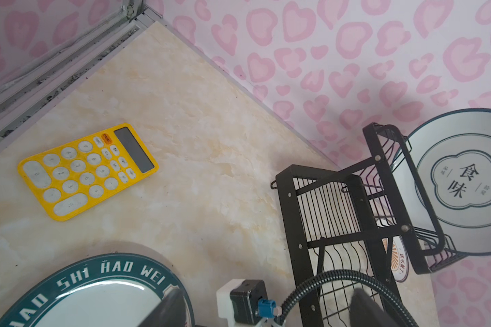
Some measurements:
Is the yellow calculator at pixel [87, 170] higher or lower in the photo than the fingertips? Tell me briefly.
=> In the photo, the yellow calculator at pixel [87, 170] appears higher than the fingertips.
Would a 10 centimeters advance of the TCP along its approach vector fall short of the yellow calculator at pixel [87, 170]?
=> yes
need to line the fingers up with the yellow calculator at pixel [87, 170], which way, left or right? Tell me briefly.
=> Hmm, left.
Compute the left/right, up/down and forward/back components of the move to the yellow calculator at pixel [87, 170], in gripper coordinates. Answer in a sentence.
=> Move the gripper 23.7 centimeters left, 5.0 centimeters down and 21.8 centimeters forward.
